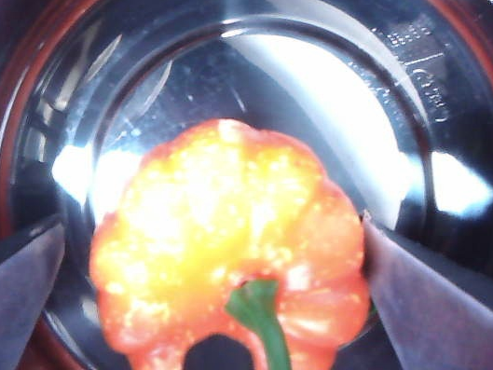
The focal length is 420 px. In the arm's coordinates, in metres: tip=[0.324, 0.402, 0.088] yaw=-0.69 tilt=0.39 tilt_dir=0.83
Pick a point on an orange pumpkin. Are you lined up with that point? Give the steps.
Orange pumpkin: at (224, 239)
Where the gripper would land: (211, 226)
Gap right in the image ≈ 0.002 m
Gap up in the image ≈ 0.003 m
Image right, in the arm's axes = (cos(yaw), sin(yaw)) = (cos(-0.69), sin(-0.69)) = (0.771, -0.637)
Image up, in the arm's axes = (-sin(yaw), cos(yaw)) = (0.637, 0.771)
Move = gap right × image right + gap up × image up = 0.002 × (0.771, -0.637) + 0.003 × (0.637, 0.771) = (0.003, 0.001) m
Goal = tip + move = (0.324, 0.402) + (0.003, 0.001) = (0.327, 0.403) m
Distance to move = √(0.003² + 0.001²) = 0.003 m
Lined up (within 0.02 m)? 0.003 < 0.02, so yes
